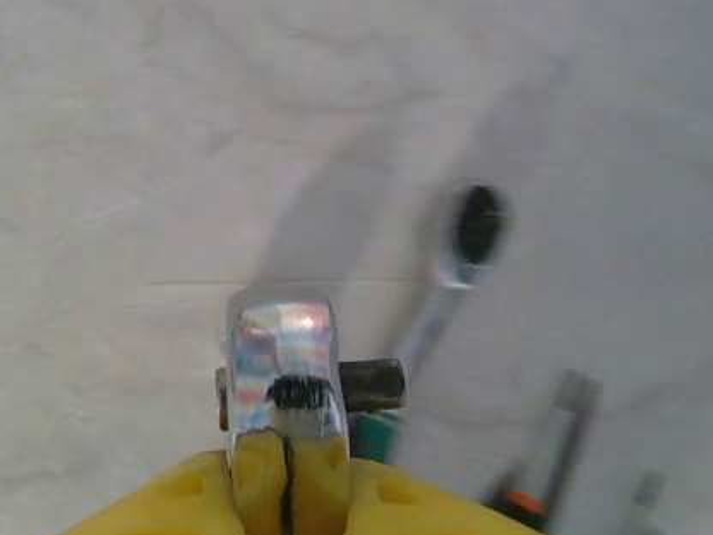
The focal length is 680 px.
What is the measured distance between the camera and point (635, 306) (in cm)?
28.3

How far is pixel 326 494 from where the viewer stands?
7.8cm

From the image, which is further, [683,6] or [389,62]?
[683,6]

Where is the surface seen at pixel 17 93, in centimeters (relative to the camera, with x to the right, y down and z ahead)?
(-10.6, -5.4, 19.9)

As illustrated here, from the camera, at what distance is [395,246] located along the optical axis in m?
0.245

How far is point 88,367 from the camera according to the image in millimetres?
207

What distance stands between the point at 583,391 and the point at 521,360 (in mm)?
31

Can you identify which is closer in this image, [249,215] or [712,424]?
[249,215]

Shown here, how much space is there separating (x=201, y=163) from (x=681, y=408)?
0.718 ft

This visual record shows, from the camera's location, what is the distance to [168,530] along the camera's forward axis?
70mm

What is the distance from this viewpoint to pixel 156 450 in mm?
215

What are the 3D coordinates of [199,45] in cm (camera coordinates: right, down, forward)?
(-5.3, -7.5, 22.0)

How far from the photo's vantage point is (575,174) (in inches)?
10.74

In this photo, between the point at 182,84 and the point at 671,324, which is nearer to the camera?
the point at 182,84

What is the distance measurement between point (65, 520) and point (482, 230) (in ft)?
0.544

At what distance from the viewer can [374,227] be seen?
24.2cm

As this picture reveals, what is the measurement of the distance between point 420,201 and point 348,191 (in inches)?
1.10

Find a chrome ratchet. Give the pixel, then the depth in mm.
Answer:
(463, 246), 235 mm
